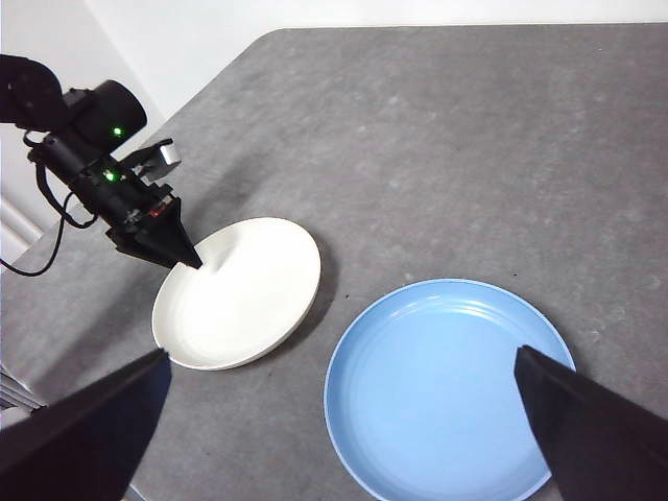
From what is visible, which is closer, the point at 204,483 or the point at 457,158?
the point at 204,483

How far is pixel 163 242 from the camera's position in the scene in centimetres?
50.8

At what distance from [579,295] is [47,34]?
136.4 cm

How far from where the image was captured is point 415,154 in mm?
600

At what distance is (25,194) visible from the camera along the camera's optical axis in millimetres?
1298

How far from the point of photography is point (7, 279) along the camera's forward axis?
708mm

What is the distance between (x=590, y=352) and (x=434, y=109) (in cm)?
39.0

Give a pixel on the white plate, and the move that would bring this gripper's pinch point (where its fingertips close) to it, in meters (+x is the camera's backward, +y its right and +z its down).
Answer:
[240,292], offset (-0.419, -0.118, 0.021)

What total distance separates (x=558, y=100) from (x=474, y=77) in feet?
0.43

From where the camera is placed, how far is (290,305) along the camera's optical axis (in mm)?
498

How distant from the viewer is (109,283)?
62.9cm

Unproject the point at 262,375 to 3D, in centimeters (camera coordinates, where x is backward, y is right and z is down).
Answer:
(-46.4, -7.9, 12.5)

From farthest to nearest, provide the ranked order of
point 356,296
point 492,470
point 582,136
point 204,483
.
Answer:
point 582,136 > point 356,296 > point 204,483 > point 492,470

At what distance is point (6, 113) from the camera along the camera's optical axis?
407mm

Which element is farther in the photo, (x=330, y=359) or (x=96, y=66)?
(x=96, y=66)

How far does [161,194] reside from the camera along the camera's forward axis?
0.51m

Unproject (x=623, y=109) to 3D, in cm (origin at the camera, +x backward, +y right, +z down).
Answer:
(-53.8, 32.0, -15.9)

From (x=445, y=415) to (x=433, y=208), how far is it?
0.780 feet

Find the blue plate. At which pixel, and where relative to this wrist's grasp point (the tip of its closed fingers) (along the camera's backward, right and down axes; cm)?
[438,386], offset (-27.4, 8.0, 8.6)
